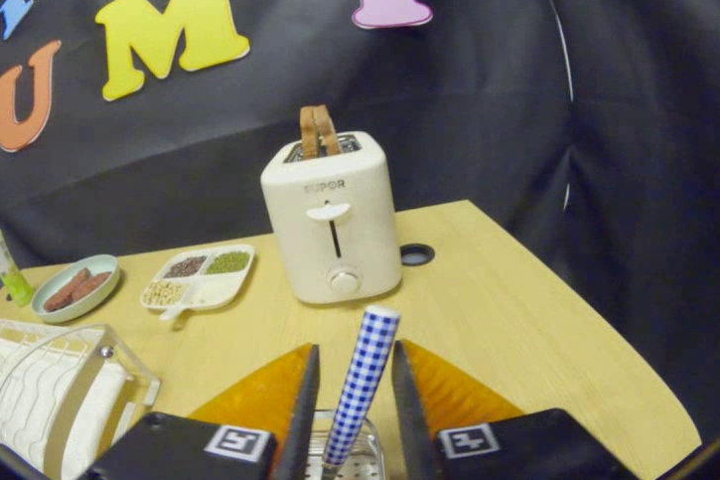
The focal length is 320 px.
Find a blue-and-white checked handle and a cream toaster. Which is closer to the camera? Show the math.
Blue-and-white checked handle: at (381, 319), depth ≈ 10.1 cm
Cream toaster: at (329, 192), depth ≈ 27.0 cm
Compare the depths: 10.1 < 27.0
Closer to the camera: blue-and-white checked handle
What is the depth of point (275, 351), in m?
0.279
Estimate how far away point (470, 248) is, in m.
0.403
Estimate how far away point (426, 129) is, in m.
0.609
